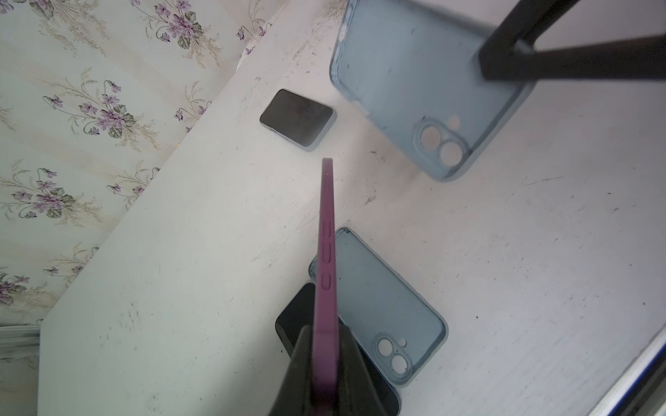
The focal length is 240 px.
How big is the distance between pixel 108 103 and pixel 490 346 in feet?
2.36

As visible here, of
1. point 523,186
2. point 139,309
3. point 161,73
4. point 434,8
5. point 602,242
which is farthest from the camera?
point 161,73

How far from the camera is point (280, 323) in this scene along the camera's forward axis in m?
0.29

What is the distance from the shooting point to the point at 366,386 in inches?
2.56

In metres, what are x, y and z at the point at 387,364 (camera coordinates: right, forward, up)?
(0.052, 0.235, -0.141)

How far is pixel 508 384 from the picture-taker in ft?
0.65

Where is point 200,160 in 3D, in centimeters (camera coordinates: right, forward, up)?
(-27.6, 49.0, 9.3)

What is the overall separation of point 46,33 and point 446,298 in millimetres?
709

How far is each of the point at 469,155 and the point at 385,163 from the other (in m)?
0.16

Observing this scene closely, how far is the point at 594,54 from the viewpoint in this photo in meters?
0.09

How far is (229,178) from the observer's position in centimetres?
43.1

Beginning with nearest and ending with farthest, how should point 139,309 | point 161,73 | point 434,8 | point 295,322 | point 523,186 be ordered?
point 434,8 → point 523,186 → point 295,322 → point 139,309 → point 161,73

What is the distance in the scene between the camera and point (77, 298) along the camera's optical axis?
20.70 inches

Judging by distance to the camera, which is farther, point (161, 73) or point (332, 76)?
point (161, 73)

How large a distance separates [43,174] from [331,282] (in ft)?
2.29

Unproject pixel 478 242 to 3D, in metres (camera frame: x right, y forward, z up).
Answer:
(0.141, 0.236, -0.031)

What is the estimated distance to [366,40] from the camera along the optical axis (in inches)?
7.24

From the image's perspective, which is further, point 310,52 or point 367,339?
point 310,52

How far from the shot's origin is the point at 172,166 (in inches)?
20.94

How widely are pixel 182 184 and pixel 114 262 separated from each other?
22.5cm

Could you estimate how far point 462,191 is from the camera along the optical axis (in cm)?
25.7

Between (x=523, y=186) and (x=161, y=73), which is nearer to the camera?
(x=523, y=186)

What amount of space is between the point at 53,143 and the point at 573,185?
807 millimetres
